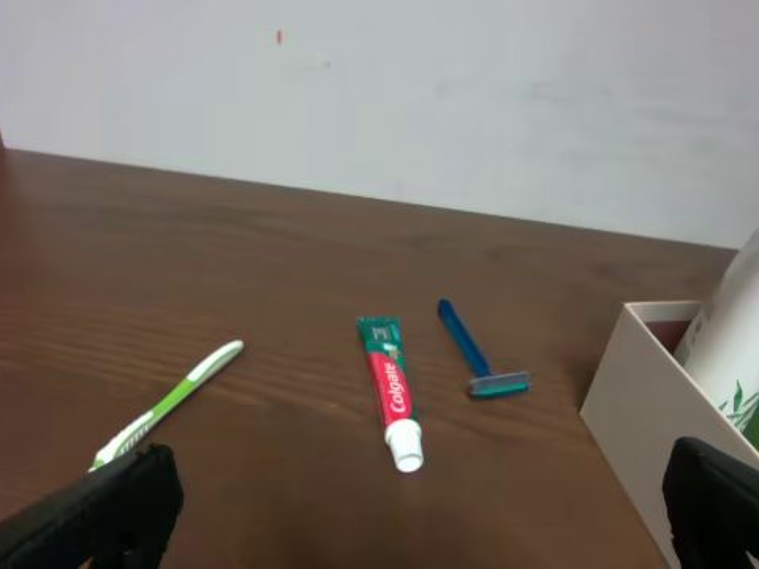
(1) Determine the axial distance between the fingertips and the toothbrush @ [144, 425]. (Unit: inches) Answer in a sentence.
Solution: The toothbrush @ [144, 425] lies ahead of the gripper tips, along the gripper axis, by 6.2 inches.
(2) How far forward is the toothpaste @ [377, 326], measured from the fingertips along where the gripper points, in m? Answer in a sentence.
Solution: For the fingertips to be even with the toothpaste @ [377, 326], the arm must advance 0.267 metres.
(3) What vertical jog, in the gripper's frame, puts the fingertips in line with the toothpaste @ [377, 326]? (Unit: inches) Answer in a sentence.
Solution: The up/down move of the end effector in its own frame that lines it up with the toothpaste @ [377, 326] is 5.0 inches down.
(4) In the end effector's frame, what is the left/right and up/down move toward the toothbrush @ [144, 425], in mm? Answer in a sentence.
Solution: To line the gripper up with the toothbrush @ [144, 425] in its own frame, it should move 153 millimetres left and 129 millimetres down.
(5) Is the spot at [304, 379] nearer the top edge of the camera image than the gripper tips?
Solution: Yes.
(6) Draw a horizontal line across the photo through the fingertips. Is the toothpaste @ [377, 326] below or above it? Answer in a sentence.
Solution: In the photo, the toothpaste @ [377, 326] is above the fingertips.
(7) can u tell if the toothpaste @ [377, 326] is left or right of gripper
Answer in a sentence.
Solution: Relative to my fingers, the toothpaste @ [377, 326] is on my left.
